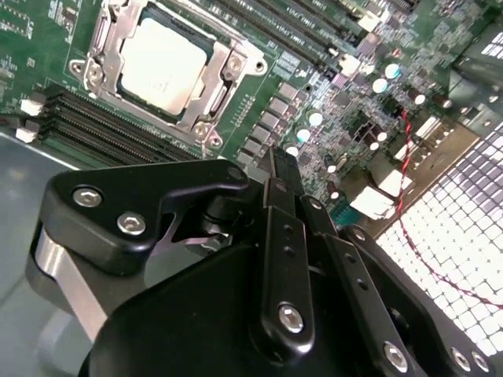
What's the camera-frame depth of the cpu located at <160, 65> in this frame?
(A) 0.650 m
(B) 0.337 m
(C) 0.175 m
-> C
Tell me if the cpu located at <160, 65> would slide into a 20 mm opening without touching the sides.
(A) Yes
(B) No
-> B
